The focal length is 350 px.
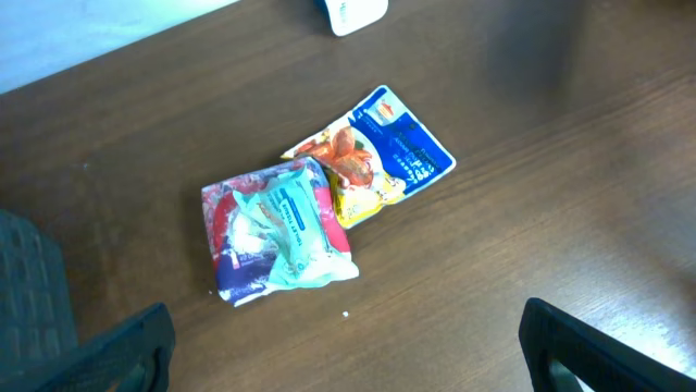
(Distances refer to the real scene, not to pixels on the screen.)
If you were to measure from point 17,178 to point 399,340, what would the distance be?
0.512m

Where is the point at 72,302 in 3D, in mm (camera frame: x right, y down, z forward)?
(-309, 117, 390)

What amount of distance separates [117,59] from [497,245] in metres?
0.571

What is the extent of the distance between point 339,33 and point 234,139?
0.684ft

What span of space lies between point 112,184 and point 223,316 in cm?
22.3

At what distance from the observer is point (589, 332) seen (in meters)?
0.074

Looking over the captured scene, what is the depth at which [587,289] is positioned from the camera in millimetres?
374

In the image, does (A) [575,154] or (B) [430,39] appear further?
(B) [430,39]

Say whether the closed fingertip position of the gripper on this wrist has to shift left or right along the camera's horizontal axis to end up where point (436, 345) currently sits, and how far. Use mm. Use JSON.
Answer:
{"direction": "right", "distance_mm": 91}

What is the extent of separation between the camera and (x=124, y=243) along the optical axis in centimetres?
41.1

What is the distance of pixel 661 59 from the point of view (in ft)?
1.532

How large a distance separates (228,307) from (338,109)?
0.896 feet

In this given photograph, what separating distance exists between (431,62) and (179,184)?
0.365 meters

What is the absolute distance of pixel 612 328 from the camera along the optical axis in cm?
36.0

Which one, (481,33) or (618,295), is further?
(481,33)

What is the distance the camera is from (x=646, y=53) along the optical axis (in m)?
0.470

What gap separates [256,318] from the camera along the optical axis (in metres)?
0.377

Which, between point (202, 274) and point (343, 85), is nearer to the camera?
point (202, 274)

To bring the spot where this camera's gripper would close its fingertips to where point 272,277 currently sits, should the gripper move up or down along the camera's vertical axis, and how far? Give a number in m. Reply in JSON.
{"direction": "down", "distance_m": 0.037}

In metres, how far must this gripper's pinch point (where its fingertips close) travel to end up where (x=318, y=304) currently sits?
0.298

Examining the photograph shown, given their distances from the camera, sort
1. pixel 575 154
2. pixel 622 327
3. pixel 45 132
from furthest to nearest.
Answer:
1. pixel 45 132
2. pixel 575 154
3. pixel 622 327

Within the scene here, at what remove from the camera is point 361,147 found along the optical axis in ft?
1.384

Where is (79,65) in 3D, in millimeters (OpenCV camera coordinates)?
(-388, -189, 504)

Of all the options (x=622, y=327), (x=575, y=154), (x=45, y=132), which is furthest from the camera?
(x=45, y=132)

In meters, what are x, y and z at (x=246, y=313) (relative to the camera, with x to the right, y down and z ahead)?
(-0.111, 0.125, 0.379)

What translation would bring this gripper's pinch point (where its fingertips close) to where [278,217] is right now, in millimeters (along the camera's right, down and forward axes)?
(-62, -16, 224)

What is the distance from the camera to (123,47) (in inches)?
20.16
